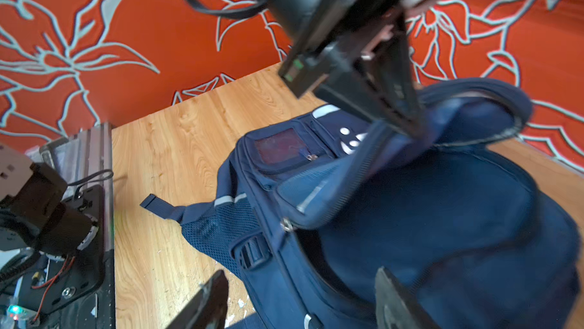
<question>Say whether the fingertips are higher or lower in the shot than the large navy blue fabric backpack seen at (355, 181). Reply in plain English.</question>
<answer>The fingertips are lower in the shot.</answer>
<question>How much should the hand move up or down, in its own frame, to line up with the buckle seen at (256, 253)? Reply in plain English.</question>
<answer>The TCP, moving up or down in the tool frame to center on the buckle seen at (256, 253), needs to go 5.4 inches down.</answer>
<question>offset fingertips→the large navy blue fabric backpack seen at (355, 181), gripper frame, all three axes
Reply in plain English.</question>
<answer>Go 1.4 inches to the right, 0.4 inches up and 2.1 inches forward.</answer>
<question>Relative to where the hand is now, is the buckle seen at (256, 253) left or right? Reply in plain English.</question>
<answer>Going by the photo, left.</answer>
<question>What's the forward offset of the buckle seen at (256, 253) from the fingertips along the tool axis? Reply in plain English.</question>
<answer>5.0 inches from the fingertips.</answer>
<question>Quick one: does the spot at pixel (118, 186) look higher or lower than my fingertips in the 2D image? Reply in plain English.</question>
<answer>The spot at pixel (118, 186) is higher in the 2D image.</answer>
